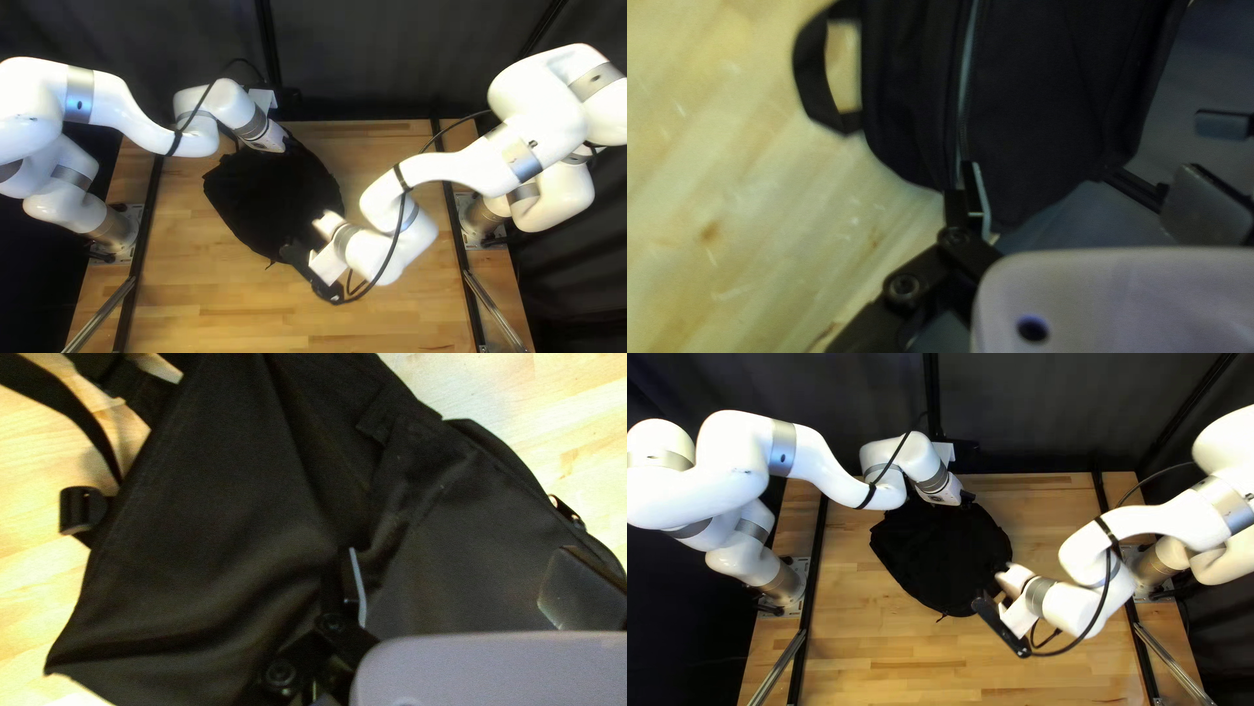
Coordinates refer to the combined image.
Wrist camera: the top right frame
In this image, the depth of the carry handle near (812, 72) is roughly 27 cm.
Seen from the camera, the point at (1075, 272) lies at a depth of 7 cm.
The actual distance between the carry handle near (812, 72) and the point at (1075, 272) is close to 25 cm.
How much farther the point at (1238, 91) is than the point at (936, 205) from the camera: 19 cm.
From the look of it, the point at (657, 209) is 25 cm from the camera.
The z-distance from the camera to the point at (847, 175) is 35 cm.
The estimated distance from the point at (847, 175) to the point at (936, 205) is 15 cm.
